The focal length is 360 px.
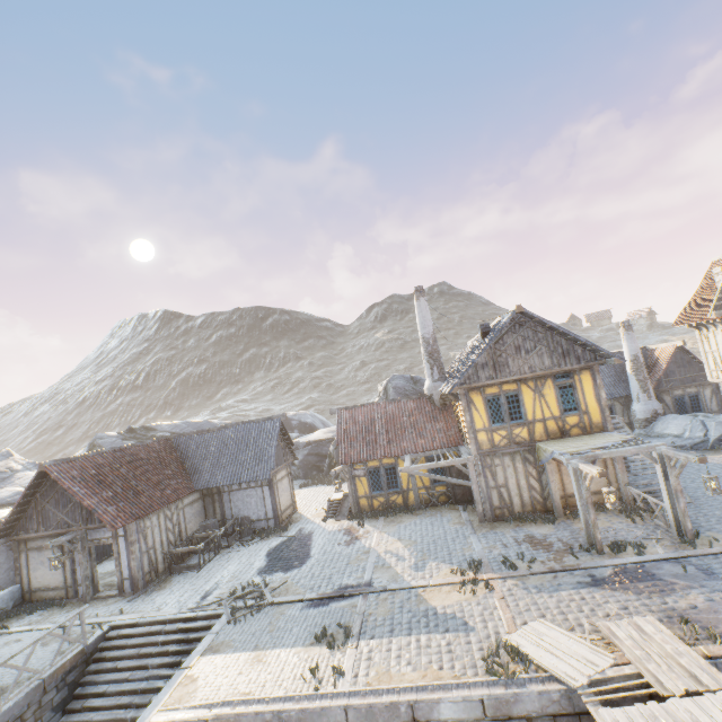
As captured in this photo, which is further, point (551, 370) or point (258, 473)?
point (258, 473)

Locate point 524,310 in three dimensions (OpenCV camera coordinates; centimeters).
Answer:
(682, -210, 1511)

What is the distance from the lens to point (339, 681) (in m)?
8.47

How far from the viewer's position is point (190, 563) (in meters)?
16.2

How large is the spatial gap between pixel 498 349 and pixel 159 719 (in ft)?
51.4

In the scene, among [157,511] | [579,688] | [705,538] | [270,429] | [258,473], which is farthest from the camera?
[270,429]

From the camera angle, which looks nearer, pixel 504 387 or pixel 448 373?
pixel 504 387

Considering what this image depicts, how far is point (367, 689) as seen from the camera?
797cm

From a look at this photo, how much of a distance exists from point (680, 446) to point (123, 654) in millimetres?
27987

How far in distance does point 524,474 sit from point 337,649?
1015cm

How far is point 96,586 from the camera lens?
50.6ft

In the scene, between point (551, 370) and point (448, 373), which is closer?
point (551, 370)

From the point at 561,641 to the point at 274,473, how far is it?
15359mm

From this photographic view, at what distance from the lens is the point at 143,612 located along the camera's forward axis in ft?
44.0

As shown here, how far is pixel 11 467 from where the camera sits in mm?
27719

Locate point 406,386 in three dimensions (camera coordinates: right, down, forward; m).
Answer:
(3.67, 2.04, 28.98)

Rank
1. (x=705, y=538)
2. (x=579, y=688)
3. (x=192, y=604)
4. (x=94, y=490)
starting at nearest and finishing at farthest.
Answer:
(x=579, y=688)
(x=705, y=538)
(x=192, y=604)
(x=94, y=490)

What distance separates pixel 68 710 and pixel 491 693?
41.8ft

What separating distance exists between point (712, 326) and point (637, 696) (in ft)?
54.9

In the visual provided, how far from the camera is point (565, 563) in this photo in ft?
37.9

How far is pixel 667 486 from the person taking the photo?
1202cm

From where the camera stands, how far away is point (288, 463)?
2269 cm

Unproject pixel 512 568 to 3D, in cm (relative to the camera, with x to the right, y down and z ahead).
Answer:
(488, 666, 1162)
